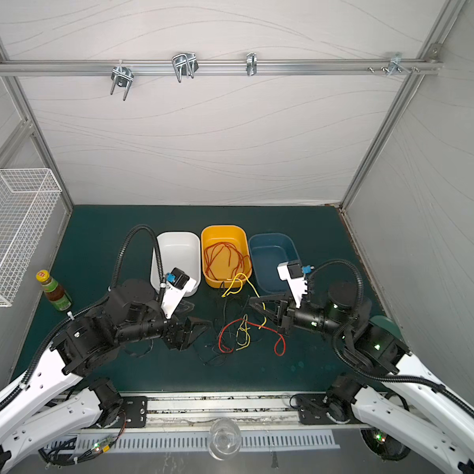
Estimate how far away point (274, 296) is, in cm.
63.4
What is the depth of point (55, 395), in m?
0.46
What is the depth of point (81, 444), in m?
0.71
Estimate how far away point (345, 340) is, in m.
0.56
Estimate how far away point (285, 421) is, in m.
0.74
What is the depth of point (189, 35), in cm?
77.7
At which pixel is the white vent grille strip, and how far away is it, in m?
(96, 443), 0.693 m
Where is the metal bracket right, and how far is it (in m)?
(394, 64), 0.783 m
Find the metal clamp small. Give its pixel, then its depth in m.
(251, 64), 0.803 m
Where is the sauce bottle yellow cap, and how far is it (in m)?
(53, 292), 0.840 m
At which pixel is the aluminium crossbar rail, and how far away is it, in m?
(172, 66), 0.685 m
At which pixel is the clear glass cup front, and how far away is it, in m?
(224, 440), 0.646 m
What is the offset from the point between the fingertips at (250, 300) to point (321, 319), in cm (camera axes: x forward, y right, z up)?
-8.5, 12.7, -1.7
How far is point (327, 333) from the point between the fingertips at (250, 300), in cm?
16.9
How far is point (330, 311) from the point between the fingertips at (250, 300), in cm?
17.7
